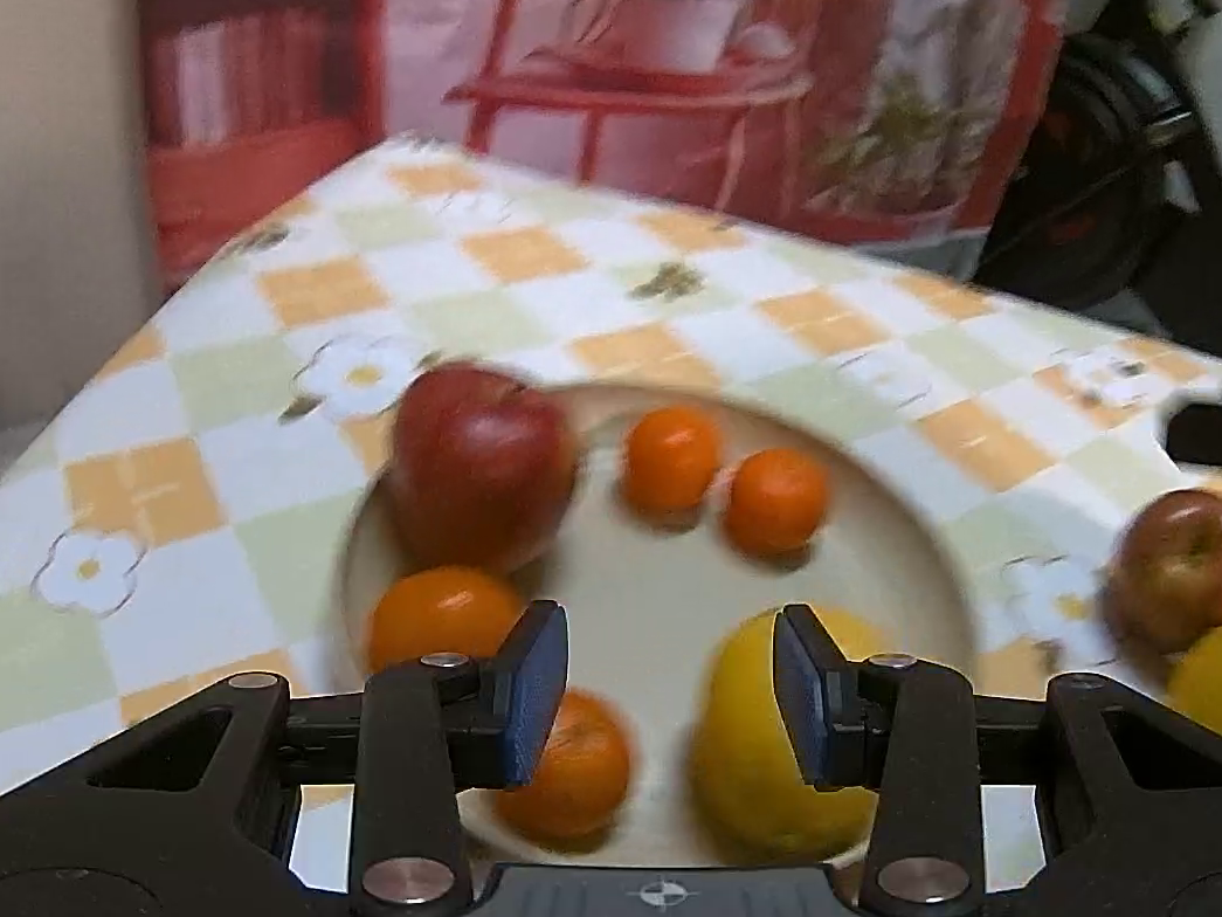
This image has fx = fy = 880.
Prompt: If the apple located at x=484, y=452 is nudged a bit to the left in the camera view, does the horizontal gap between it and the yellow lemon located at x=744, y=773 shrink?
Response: no

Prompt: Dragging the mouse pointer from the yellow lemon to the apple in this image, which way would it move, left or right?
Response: left

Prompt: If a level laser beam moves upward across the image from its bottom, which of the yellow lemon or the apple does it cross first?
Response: the yellow lemon

